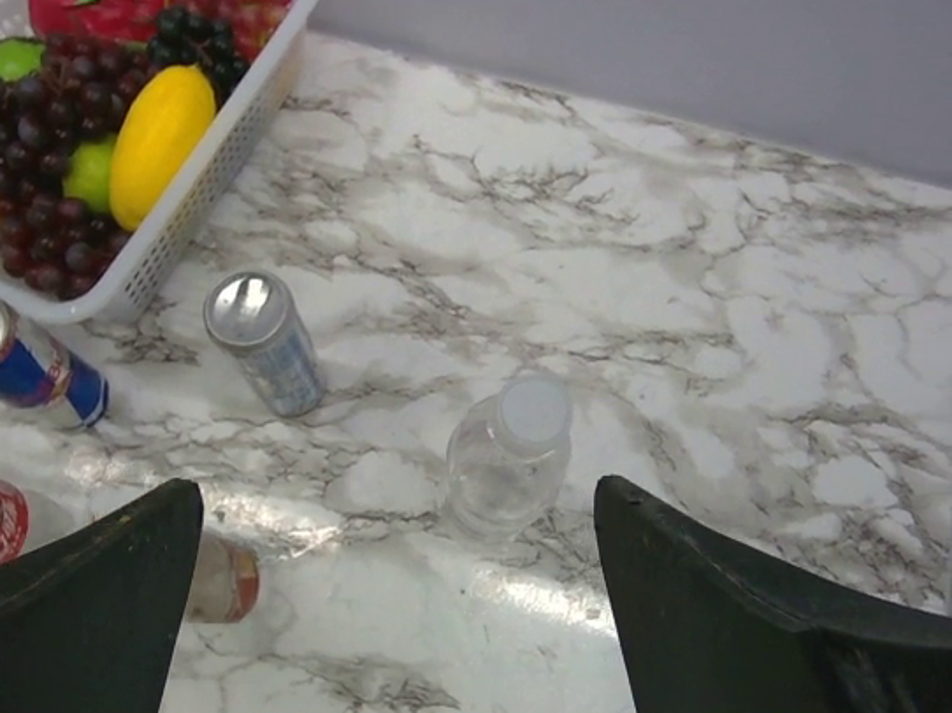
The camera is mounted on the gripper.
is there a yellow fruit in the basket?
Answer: yes, there is
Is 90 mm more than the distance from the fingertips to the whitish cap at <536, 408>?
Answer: no
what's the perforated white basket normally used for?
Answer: holding or carrying items
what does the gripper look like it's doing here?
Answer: reaching to grasp a bottle
